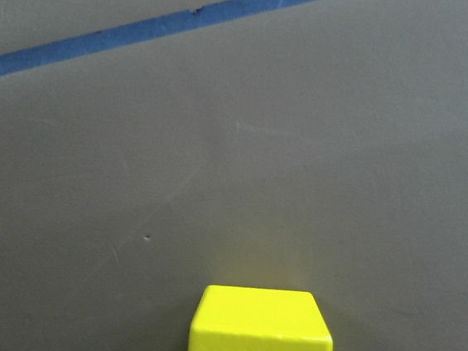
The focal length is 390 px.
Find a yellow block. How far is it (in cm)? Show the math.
Pixel: (243, 326)
Edges: (191, 325), (325, 325)
Size in the image = 325 - 191 = 134 px
True size ≈ 5.0 cm
Depth = focal length · true size / size in the image = 390 · 5.0 / 134 = 14.6 cm
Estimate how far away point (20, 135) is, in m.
0.185
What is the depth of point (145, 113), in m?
0.185
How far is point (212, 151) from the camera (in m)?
0.183
